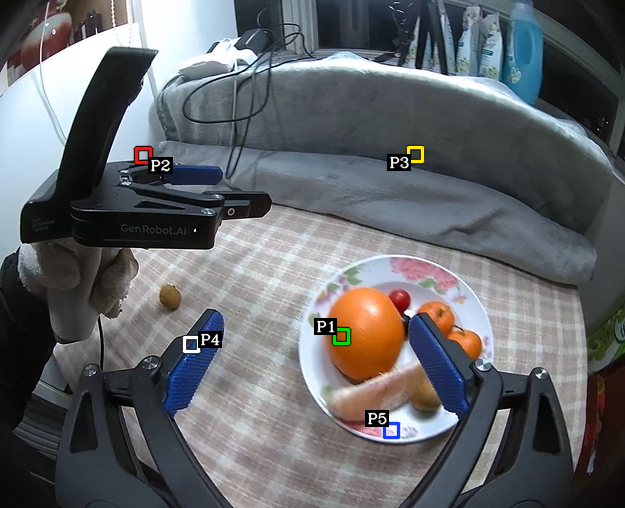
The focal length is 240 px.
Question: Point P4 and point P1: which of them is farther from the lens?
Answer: Point P1

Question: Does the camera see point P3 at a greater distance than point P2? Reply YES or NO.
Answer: NO

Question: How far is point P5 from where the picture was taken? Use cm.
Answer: About 13.3 centimeters

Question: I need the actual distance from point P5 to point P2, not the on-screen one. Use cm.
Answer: About 59.1 centimeters

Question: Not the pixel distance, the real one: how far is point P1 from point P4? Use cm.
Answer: About 10.9 centimeters

